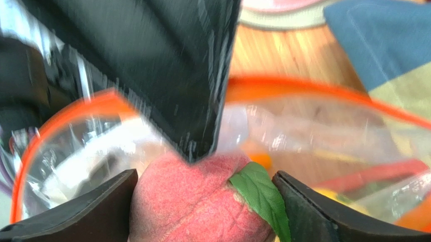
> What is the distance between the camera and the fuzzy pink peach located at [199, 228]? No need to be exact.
roughly 105 millimetres
